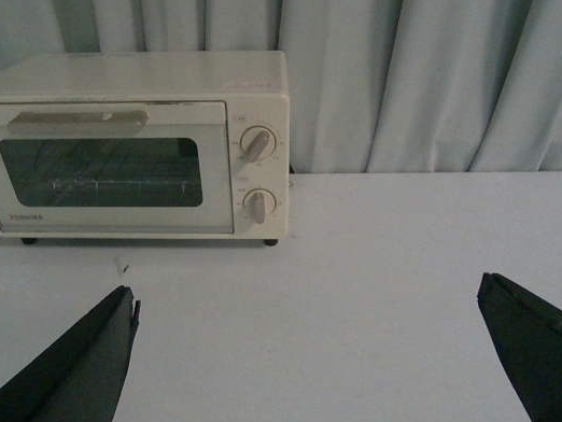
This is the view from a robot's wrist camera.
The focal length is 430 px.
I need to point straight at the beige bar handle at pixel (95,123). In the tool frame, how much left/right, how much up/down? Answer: Move 14.8cm to the left and 6.4cm down.
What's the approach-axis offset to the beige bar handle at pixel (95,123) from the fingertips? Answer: I'd say 27.8cm.
